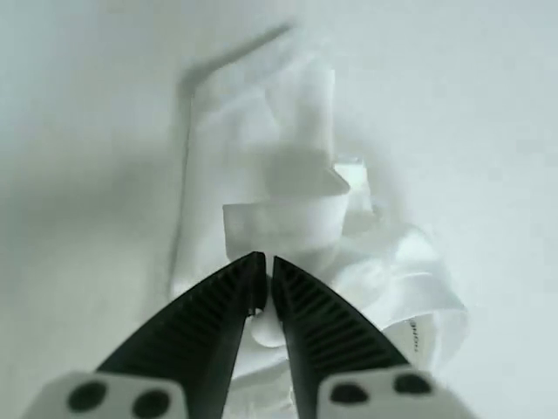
Range to the spot at pixel 323,397? Round it. Spell it out. Seven centimetres.
The spot at pixel 199,222 is it farther from camera than the spot at pixel 531,404? No.
closest to cam between the spot at pixel 116,158 and the spot at pixel 478,319? The spot at pixel 116,158.
How far does the camera sit from the spot at pixel 349,98? Round it. Spell it out. Twenty centimetres.
Tell me the distance from the viewpoint to the spot at pixel 442,120. Round it. Spell it out. Twenty-one centimetres.
Q: distance between the spot at pixel 116,158 and the spot at pixel 323,397? Round it. Spell it out. Fifteen centimetres.
How far are the spot at pixel 199,222 and the spot at pixel 478,319 from each other? Round it. Spell it out. Seventeen centimetres.
